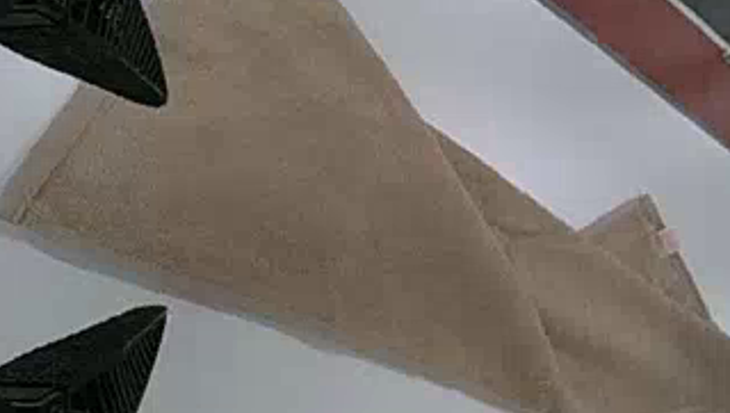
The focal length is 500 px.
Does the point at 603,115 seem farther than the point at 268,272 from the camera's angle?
Yes

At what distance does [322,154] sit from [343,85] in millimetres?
61

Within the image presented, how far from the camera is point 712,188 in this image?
0.657 metres

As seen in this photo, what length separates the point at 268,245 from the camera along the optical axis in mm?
318

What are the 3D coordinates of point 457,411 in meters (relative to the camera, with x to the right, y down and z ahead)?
(0.065, 0.145, 0.351)

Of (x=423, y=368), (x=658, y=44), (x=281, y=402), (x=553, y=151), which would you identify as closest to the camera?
(x=281, y=402)

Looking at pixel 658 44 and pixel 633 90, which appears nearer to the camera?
pixel 633 90

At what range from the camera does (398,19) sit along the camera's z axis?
454 millimetres

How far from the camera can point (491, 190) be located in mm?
417

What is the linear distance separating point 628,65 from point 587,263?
2393mm

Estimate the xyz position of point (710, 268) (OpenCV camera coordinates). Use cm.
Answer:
(40.7, 7.3, 58.9)

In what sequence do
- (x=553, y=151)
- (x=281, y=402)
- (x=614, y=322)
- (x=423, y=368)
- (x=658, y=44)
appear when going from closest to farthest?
(x=281, y=402) < (x=423, y=368) < (x=614, y=322) < (x=553, y=151) < (x=658, y=44)

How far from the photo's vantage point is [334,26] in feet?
1.295

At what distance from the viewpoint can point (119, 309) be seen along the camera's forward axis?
0.870ft

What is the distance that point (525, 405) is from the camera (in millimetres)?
378

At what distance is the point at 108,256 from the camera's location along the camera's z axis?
27.0 cm

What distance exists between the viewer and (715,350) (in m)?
0.481

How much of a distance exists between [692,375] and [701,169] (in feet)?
1.001

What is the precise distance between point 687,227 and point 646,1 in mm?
2784

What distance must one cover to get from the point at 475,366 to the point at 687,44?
327.4cm

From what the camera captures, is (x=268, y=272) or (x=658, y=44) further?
(x=658, y=44)

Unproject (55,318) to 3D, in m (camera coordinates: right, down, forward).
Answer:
(-0.159, 0.058, 0.248)

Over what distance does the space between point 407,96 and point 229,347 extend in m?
0.236
